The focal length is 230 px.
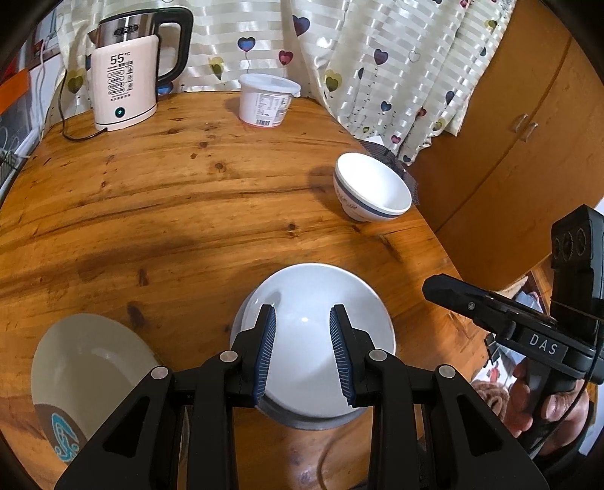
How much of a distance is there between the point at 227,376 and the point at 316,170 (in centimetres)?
34.1

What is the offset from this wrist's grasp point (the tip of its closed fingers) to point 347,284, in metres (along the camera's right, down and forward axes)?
(0.037, -0.010, 0.050)

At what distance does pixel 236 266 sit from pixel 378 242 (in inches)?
7.45

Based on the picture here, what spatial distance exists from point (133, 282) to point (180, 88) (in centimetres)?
51.7

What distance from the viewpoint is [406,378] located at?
0.064 m

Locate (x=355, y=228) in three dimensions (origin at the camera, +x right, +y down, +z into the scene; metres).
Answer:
(0.074, -0.033, 0.306)

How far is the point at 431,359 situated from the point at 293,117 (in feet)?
1.717

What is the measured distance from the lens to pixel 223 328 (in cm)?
18.8

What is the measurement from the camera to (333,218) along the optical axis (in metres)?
0.304

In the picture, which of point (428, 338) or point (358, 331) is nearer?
point (358, 331)

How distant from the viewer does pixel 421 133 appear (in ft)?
2.569

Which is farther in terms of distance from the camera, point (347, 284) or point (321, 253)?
point (321, 253)

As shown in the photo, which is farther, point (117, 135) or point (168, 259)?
point (117, 135)

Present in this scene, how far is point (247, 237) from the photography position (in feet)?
0.809

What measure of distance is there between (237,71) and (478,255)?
1.111 m

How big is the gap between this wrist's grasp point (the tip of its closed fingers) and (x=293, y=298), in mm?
48

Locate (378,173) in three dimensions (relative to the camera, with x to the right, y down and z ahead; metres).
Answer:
(0.116, -0.116, 0.314)

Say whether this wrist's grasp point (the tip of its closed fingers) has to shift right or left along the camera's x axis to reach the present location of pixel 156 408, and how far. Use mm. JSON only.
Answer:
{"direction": "left", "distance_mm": 44}

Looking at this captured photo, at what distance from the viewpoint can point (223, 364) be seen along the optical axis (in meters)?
0.073

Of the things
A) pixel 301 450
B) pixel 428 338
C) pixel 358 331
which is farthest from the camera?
pixel 428 338

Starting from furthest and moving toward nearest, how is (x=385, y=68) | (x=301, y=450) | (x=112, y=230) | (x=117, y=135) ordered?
(x=385, y=68)
(x=117, y=135)
(x=112, y=230)
(x=301, y=450)

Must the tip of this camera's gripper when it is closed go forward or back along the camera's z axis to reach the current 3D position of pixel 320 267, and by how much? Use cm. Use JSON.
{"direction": "forward", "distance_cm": 4.6}

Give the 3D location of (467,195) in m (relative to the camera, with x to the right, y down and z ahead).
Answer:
(0.707, -0.242, 0.773)

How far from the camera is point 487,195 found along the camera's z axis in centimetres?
68.7

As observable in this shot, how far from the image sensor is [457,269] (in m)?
0.896

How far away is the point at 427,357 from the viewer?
0.741 feet

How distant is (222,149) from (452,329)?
1.418ft
